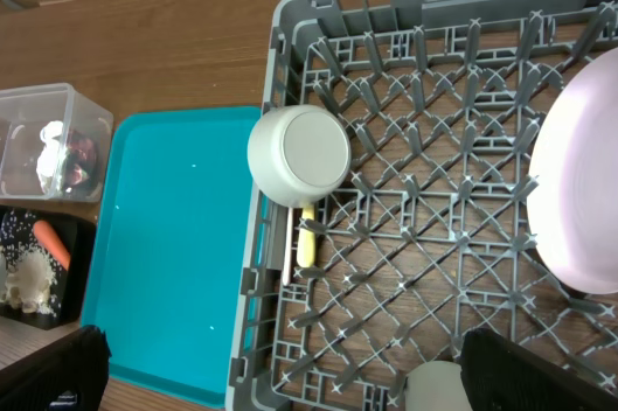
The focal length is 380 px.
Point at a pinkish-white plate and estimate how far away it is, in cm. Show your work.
Pixel: (595, 200)
Endpoints: (594, 61), (594, 292)
Span in pixels = 292 - 61 = 231 px
Real span ~ 18.1 cm
Depth = focal length * real span / span in pixels = 380 * 18.1 / 231 = 29.8 cm
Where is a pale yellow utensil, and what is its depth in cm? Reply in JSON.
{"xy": [306, 237], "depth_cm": 45.0}
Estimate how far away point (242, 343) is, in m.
0.396
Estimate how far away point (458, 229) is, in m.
0.414
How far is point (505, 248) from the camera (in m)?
0.392
